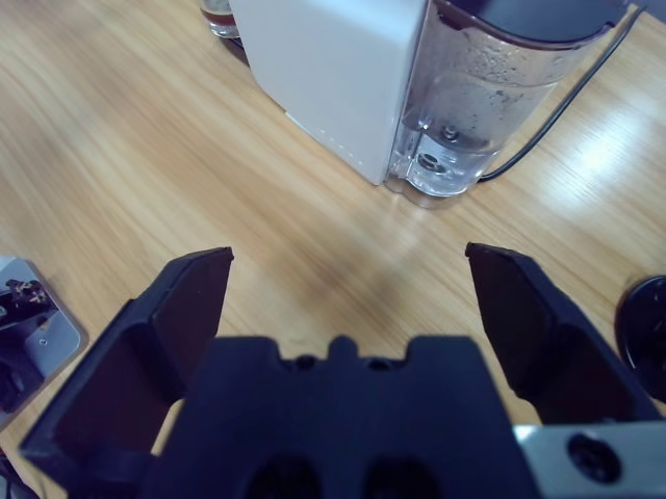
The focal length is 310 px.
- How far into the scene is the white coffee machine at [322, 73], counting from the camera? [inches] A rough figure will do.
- approximately 9 in
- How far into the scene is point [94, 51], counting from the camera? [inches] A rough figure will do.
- approximately 13 in
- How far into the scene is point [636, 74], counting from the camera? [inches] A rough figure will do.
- approximately 13 in
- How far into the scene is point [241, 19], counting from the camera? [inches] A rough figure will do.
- approximately 10 in
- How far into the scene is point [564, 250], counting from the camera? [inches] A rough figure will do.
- approximately 11 in
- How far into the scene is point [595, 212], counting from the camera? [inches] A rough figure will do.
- approximately 11 in
